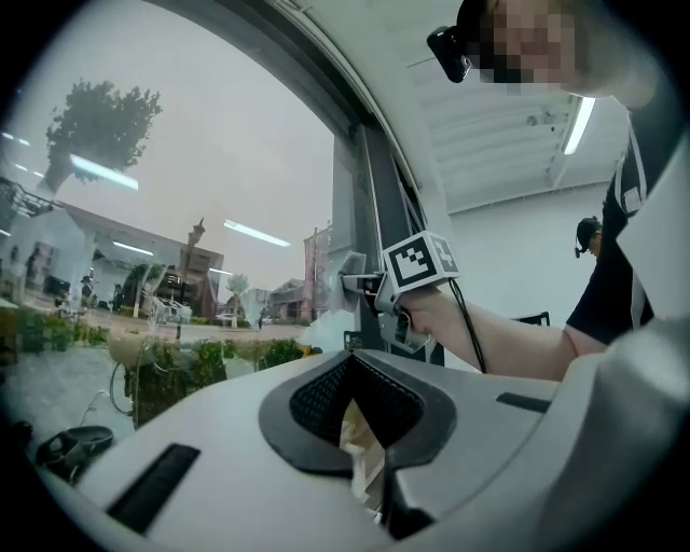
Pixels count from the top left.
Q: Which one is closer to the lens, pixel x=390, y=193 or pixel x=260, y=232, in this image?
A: pixel x=260, y=232
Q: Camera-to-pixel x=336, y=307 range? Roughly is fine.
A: 0.30 m
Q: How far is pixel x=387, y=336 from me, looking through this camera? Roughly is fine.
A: 0.24 m
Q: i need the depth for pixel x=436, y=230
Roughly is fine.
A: 1.38 m
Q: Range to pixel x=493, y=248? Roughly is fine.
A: 1.82 m
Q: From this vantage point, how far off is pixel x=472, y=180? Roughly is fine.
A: 1.62 m
